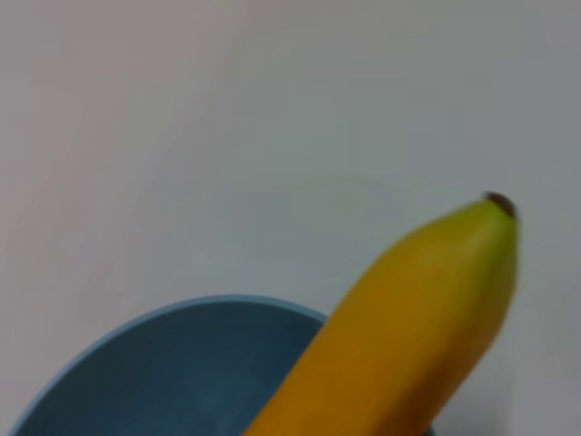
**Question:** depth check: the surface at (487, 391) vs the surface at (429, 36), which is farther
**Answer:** surface at (429, 36)

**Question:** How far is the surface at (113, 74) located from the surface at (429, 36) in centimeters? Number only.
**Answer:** 24.4

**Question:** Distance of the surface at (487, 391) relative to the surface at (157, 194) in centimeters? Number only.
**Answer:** 22.2

